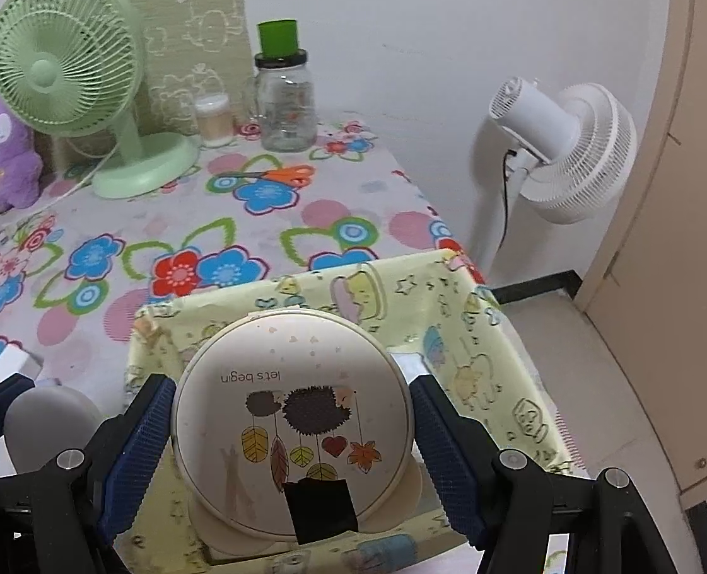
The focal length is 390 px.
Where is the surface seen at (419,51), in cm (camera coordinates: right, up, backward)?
(13.2, 41.3, -59.3)

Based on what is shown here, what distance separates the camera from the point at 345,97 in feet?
2.050

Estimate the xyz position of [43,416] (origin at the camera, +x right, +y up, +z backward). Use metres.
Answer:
(-0.106, -0.047, -0.098)

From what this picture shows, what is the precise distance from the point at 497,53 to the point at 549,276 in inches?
33.42

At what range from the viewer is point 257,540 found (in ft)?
0.295

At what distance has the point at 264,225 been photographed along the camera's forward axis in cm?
40.3

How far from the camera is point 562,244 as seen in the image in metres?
1.140

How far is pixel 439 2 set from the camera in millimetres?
531

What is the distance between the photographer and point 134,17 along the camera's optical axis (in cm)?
28.1

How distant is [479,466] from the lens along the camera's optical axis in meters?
0.076

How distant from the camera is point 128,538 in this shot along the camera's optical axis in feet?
0.366

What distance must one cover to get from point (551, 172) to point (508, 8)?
12.87 inches

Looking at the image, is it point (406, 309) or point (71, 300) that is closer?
point (406, 309)

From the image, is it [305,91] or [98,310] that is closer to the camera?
[98,310]

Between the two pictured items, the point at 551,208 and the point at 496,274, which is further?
the point at 496,274

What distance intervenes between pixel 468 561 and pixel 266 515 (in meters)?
0.174

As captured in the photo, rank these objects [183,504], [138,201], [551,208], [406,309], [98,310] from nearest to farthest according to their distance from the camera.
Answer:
[183,504] → [406,309] → [98,310] → [138,201] → [551,208]

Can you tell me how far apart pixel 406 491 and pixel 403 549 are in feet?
0.139

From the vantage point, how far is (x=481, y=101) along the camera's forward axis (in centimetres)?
69.6

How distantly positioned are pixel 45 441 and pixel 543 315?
1.406 m

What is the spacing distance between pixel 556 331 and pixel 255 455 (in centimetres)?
134.3

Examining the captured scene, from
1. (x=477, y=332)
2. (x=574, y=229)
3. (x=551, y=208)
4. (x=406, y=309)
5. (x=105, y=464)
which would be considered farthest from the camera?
(x=574, y=229)

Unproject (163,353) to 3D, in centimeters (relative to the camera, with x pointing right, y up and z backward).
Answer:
(-10.8, -3.9, -20.3)
